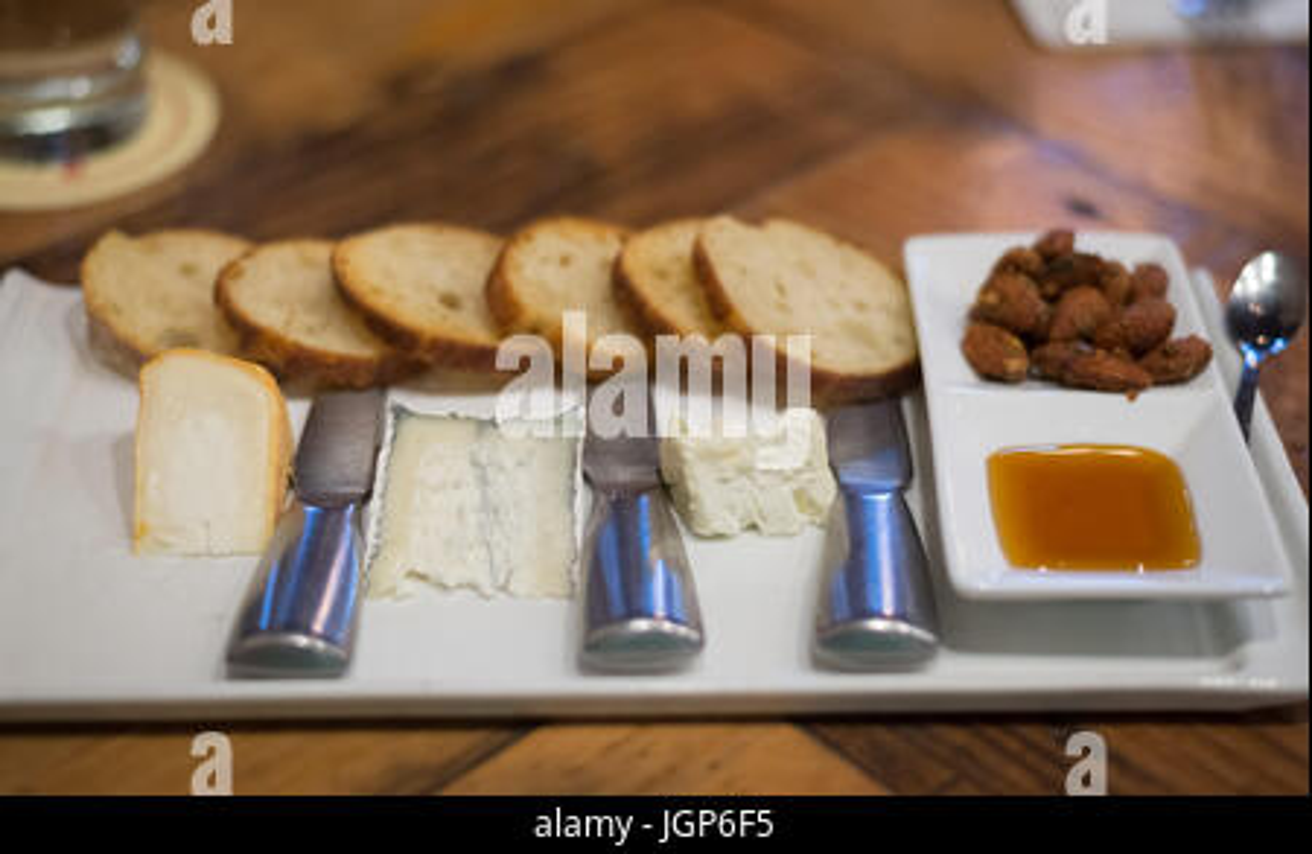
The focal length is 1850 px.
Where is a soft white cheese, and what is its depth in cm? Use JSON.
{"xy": [750, 476], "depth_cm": 50.9}
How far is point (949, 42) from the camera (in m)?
0.766
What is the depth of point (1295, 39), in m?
0.766
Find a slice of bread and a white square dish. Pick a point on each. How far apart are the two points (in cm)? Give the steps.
Slice of bread: at (811, 304), depth: about 57.8 cm
White square dish: at (1083, 421), depth: about 52.6 cm
Difference in the image plane: about 8.1 cm
Depth difference = 57.8 - 52.6 = 5.2 cm
Distance = sqrt(difference in the image plane^2 + depth difference^2) = sqrt(8.1^2 + 5.2^2) = 9.6 cm
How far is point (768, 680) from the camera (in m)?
0.472
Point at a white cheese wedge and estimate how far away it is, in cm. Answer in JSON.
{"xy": [476, 511], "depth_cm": 51.1}
